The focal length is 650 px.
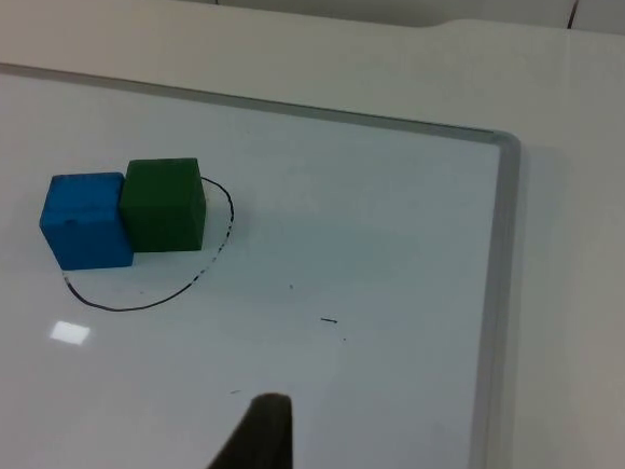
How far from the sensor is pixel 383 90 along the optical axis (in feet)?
2.055

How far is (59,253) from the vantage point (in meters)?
0.458

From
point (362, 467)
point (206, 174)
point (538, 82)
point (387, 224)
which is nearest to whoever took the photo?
point (362, 467)

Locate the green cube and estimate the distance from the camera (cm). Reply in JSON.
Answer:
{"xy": [163, 205], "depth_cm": 45.1}

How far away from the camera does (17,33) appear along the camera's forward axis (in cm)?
70.0

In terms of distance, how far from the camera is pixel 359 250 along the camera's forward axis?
485mm

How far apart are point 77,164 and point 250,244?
17.5cm

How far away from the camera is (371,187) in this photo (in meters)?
0.532

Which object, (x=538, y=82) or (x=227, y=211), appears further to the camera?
(x=538, y=82)

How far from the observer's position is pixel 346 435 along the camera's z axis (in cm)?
38.5

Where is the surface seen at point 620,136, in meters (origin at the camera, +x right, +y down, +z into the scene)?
(0.265, -0.084, 0.573)

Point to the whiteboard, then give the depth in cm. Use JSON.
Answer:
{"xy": [364, 256], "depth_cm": 48.1}

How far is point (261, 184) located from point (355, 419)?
220mm

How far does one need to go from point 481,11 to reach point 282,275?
41.3cm

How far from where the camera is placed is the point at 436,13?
0.732m

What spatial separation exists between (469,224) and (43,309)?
31.3 cm

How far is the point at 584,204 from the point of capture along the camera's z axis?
51.7 cm

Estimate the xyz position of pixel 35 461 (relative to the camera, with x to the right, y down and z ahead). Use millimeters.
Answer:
(-160, 132, 380)

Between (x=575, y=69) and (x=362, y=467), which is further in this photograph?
(x=575, y=69)
